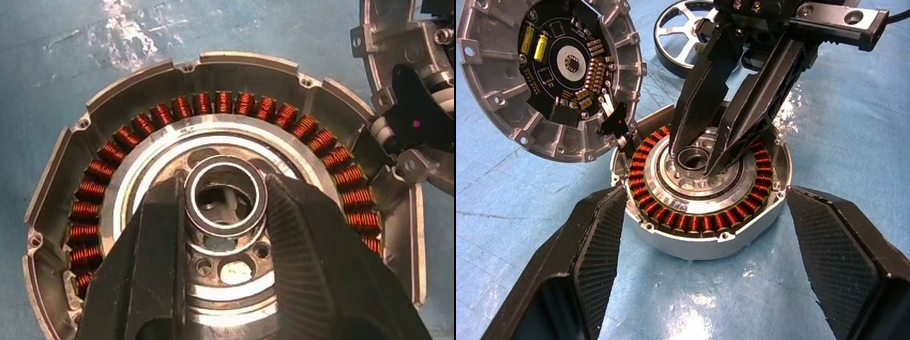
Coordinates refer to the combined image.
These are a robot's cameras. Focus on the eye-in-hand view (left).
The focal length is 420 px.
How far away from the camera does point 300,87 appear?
0.119m

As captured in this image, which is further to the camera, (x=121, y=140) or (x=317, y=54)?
(x=317, y=54)

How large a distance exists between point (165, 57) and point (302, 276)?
0.110 metres

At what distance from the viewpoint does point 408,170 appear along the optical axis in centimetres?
10.4

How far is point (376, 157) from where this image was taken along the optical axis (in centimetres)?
11.6

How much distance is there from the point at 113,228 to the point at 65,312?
23 mm

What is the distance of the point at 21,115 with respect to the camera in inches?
6.08

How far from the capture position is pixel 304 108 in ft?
0.402

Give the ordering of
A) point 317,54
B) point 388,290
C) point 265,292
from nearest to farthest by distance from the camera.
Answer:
point 388,290
point 265,292
point 317,54

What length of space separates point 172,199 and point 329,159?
50 millimetres

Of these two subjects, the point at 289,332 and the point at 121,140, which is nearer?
the point at 289,332

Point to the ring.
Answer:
[225, 195]

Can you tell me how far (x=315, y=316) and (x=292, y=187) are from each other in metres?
0.028

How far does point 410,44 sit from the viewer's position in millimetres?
98

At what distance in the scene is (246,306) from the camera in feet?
0.298

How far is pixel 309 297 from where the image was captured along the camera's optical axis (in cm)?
7.1

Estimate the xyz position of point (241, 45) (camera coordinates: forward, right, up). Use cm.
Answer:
(16.3, 0.6, 4.9)

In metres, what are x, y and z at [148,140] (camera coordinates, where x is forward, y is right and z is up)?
(0.114, -0.022, 0.008)
